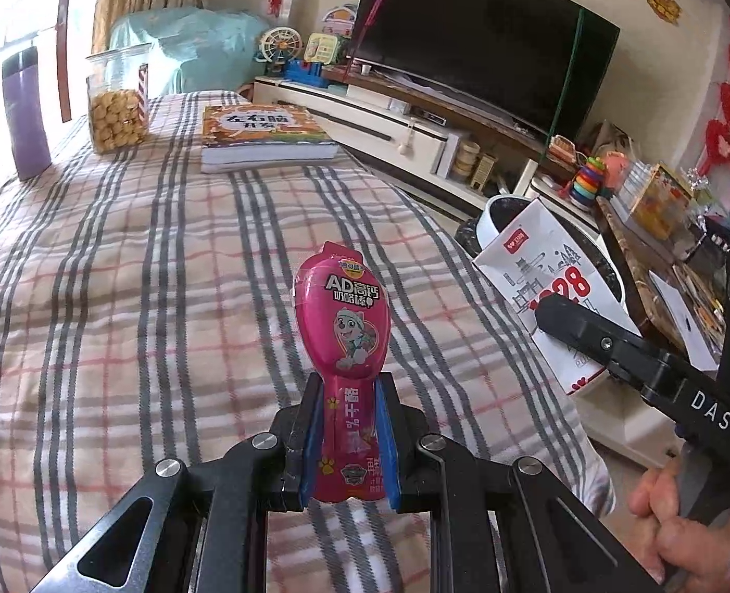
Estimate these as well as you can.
Give me the range from the camera to the pink cheese-stick wrapper at column 343, row 318.

0.116m

What's the distance from my viewpoint to the plaid tablecloth at column 128, row 298?

0.170m

The book at column 264, row 136 to the plaid tablecloth at column 128, row 298, how far?

0.246m

Tell me if the spot at column 428, row 348 is nearer to the camera than 0.09m. Answer yes or no.

no

Need depth of the spot at column 328, row 461 from the camera.

0.099m

Now determine: the book at column 264, row 136 or the TV cabinet at column 415, row 115, which is farther from the camera?

the TV cabinet

